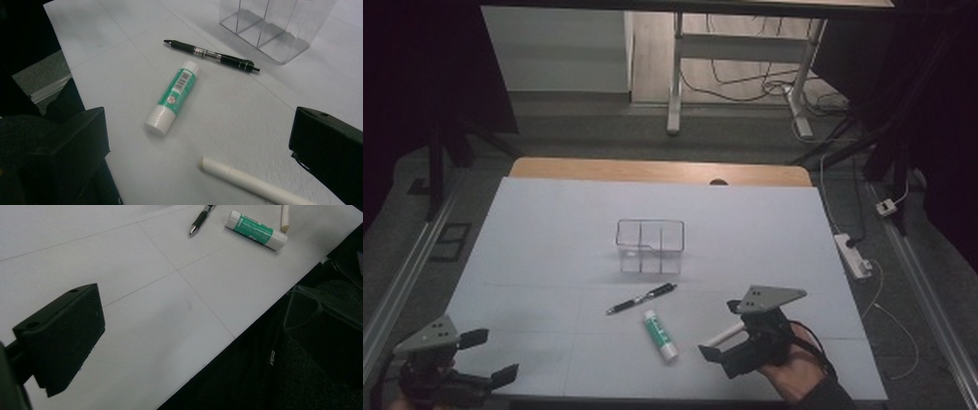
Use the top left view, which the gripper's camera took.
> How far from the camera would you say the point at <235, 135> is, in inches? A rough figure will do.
8 inches
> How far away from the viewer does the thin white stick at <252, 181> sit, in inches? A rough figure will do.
6 inches
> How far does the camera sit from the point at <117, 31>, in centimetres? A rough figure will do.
33 centimetres
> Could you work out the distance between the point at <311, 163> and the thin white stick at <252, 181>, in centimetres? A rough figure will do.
9 centimetres
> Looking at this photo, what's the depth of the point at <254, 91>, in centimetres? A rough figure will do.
22 centimetres
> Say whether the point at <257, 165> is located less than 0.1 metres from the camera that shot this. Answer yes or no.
No
